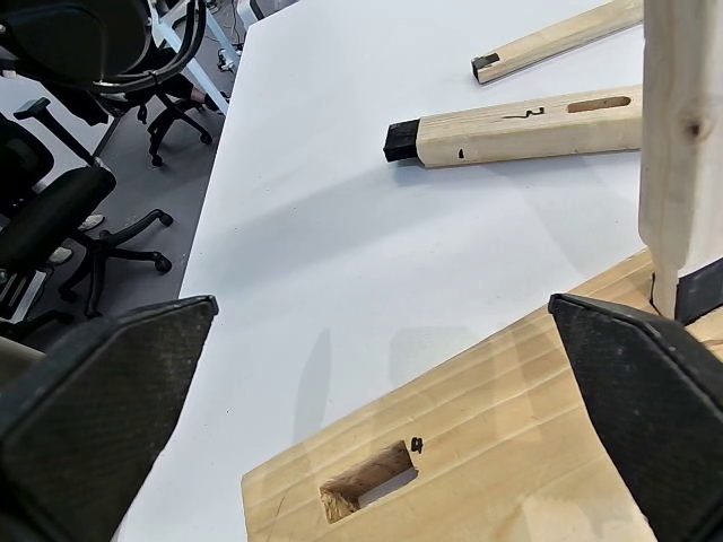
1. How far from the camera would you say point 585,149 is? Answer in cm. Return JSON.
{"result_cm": 20.2}
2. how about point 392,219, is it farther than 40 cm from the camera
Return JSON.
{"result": false}
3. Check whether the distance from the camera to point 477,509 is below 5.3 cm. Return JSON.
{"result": false}
